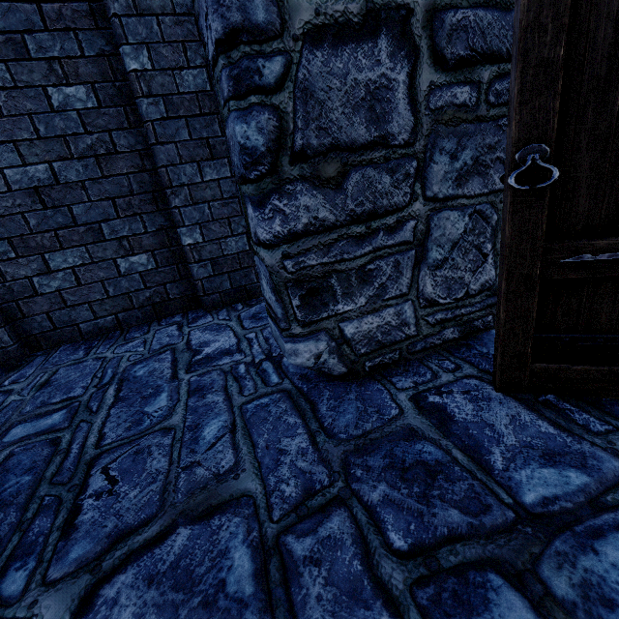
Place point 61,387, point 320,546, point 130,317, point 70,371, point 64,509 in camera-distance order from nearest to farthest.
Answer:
1. point 320,546
2. point 64,509
3. point 61,387
4. point 70,371
5. point 130,317

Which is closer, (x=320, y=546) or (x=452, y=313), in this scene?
(x=320, y=546)

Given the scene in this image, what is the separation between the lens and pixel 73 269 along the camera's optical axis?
3.08 m

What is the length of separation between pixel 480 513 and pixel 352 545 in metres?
0.44

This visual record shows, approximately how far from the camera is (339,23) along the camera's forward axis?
1.23 m

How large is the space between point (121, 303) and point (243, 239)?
4.83 ft

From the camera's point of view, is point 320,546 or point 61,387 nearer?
point 320,546

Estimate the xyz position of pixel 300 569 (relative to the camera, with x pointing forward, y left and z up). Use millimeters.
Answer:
(981, 29, -823)

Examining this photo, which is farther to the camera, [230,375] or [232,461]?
[230,375]

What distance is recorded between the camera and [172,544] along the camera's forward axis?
3.68ft

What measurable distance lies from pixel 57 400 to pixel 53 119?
7.91ft

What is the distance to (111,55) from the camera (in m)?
2.72

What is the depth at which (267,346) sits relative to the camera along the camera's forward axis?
95.9 inches

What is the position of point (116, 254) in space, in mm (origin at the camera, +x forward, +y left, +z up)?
(3174, 1979, 560)

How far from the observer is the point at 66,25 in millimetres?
2566

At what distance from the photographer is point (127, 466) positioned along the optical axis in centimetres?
151

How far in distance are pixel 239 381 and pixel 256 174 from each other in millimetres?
1289

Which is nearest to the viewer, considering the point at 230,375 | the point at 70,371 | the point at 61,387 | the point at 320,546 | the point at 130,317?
the point at 320,546

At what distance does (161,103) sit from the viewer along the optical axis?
9.11 feet

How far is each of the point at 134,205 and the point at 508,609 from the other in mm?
3710

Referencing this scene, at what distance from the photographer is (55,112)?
2.70 metres

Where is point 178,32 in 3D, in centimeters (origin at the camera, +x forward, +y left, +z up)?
(267, 113, 239)

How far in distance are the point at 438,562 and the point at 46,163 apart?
3.91 m
